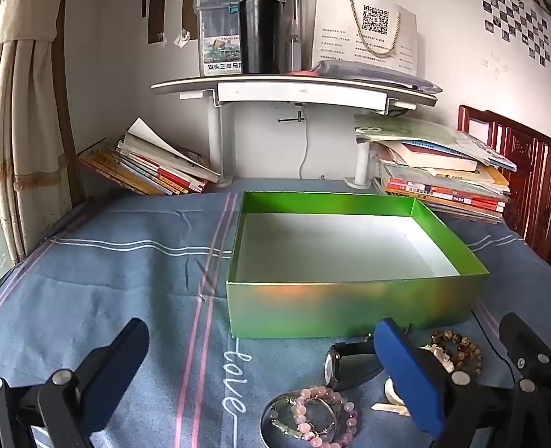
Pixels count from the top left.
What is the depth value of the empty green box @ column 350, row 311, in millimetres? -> About 237 millimetres
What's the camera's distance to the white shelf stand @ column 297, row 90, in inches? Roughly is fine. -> About 14 inches
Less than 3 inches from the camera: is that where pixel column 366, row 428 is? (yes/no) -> No
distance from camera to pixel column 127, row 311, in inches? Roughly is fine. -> About 11 inches
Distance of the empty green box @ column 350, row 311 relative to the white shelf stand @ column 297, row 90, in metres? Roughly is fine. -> About 0.29 metres
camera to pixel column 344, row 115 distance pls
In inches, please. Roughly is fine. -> About 25 inches
